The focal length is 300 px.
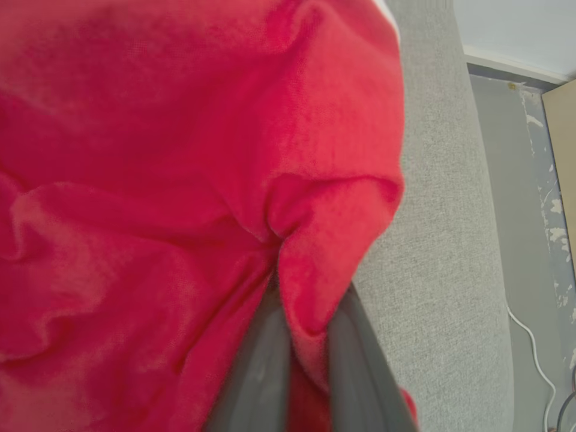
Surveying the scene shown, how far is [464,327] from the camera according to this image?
0.17m

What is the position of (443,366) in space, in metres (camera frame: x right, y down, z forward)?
(0.097, 0.094, 0.164)

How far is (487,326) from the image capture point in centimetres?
18.4

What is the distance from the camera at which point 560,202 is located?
2.118ft

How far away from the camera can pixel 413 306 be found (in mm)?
159

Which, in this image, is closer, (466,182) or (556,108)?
(466,182)

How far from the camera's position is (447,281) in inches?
6.78

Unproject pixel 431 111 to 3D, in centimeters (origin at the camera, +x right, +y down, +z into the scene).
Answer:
(9.5, -6.9, 18.7)

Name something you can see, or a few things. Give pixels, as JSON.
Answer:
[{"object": "red jersey", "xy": [115, 180]}]

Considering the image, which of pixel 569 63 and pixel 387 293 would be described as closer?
pixel 387 293

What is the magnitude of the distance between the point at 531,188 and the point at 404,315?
2.410ft

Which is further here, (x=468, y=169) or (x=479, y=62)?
(x=479, y=62)

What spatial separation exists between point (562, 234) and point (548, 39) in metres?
0.44

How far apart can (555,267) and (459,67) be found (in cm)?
68.5

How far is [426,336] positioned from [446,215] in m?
0.08

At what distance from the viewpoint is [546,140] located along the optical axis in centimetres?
71.9

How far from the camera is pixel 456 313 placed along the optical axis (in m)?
0.17

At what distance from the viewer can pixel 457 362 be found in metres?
0.17
